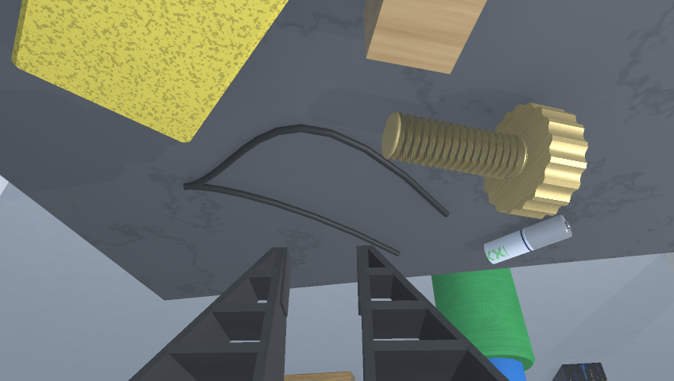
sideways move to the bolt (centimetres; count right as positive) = +7.7
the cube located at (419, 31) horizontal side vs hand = right
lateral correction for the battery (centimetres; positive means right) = +12.1
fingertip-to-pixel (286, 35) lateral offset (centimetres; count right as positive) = -1.5
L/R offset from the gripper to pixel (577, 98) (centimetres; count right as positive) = +11.0
